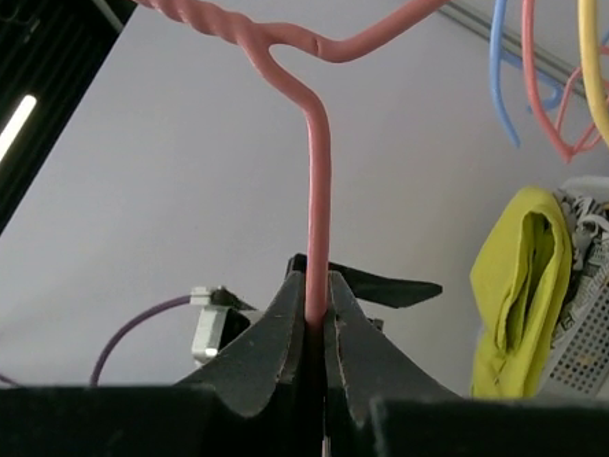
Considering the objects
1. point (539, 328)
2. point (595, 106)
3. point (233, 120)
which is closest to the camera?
point (595, 106)

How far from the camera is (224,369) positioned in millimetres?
81

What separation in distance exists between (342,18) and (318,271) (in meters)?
0.920

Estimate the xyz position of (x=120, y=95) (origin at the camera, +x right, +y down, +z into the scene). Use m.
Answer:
(-0.323, -0.234, 0.945)

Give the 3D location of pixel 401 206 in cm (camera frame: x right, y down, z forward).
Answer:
(17.7, -4.1, 97.6)

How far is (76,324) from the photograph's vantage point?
3.158 feet

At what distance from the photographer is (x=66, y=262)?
3.137 feet

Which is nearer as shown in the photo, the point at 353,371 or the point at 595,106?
the point at 353,371

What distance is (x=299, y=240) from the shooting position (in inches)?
38.22

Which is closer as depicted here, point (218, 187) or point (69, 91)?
point (218, 187)

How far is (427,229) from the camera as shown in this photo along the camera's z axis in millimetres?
981

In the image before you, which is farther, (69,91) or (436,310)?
(69,91)

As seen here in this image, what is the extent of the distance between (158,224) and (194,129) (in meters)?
0.178

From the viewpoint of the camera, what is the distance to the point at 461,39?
3.156 feet

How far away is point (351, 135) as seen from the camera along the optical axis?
0.965m

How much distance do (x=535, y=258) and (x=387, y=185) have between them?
0.350 meters

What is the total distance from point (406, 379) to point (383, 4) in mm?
982

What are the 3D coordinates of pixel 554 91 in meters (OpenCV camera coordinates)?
(0.470, -0.257, 0.973)

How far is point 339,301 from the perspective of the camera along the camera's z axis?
115 millimetres

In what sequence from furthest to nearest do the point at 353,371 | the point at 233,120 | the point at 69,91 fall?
the point at 69,91 → the point at 233,120 → the point at 353,371

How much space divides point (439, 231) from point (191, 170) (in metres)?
0.462

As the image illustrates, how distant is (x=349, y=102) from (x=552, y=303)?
0.497 meters

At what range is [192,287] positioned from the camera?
0.967 m
